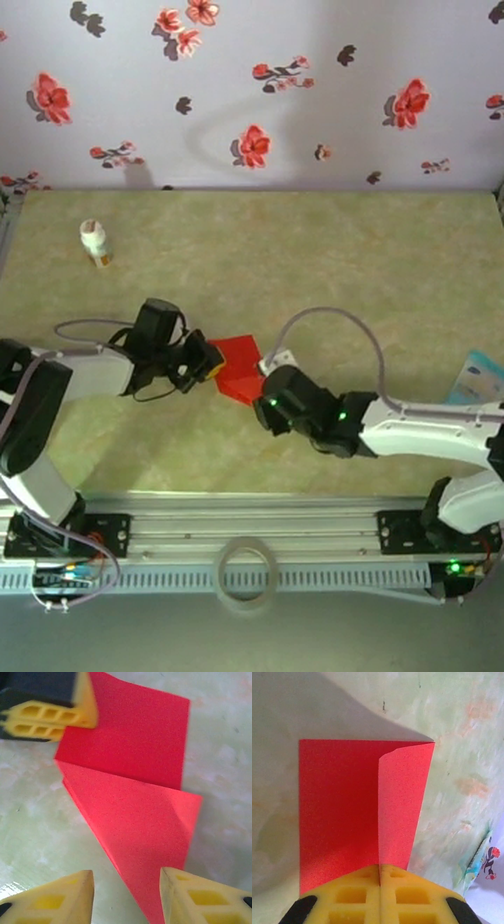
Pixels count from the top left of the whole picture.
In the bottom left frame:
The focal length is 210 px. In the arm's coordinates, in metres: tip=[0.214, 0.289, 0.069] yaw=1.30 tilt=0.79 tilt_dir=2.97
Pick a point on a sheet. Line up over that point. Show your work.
Sheet: pixel (131, 745)
Going straight down, the gripper lands at: (133, 876)
Gap right in the image ≈ 0.002 m
Gap up in the image ≈ 0.098 m
Image right, in the arm's axes = (cos(yaw), sin(yaw)) = (cos(1.30), sin(1.30)) = (0.267, 0.964)
Image up, in the arm's axes = (-sin(yaw), cos(yaw)) = (-0.964, 0.267)
Move = gap right × image right + gap up × image up = 0.002 × (0.267, 0.964) + 0.098 × (-0.964, 0.267) = (-0.094, 0.028) m
Goal = tip + move = (0.214, 0.289) + (-0.094, 0.028) = (0.120, 0.317) m
Length of the move = √((-0.094)² + 0.028²) = 0.098 m
Already lined up (within 0.02 m)? 0.098 ≥ 0.02, so no
